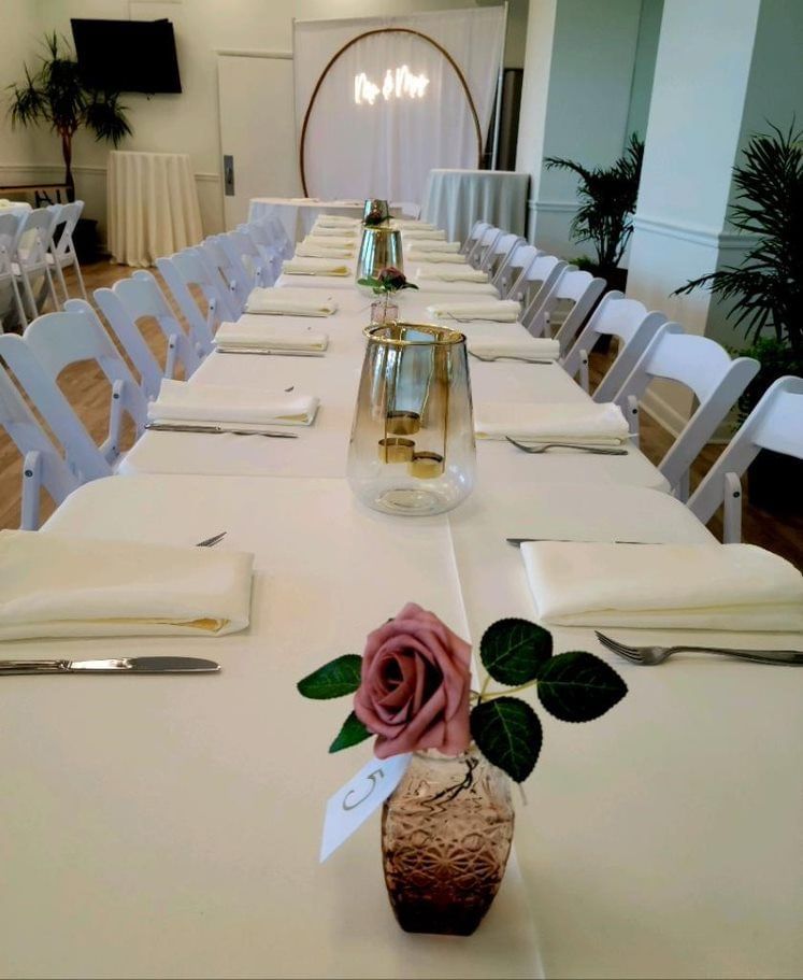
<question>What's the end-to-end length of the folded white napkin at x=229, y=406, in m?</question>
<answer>0.232 metres</answer>
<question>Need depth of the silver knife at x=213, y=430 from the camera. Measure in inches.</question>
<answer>69.8 inches</answer>
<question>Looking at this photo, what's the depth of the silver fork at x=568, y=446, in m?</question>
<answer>1.787 metres</answer>
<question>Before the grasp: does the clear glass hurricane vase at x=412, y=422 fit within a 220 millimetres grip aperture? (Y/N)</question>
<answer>Y</answer>
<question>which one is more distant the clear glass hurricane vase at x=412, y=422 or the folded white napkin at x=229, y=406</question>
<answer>the folded white napkin</answer>
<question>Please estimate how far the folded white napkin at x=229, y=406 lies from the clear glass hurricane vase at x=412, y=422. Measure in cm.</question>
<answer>41.6 centimetres</answer>
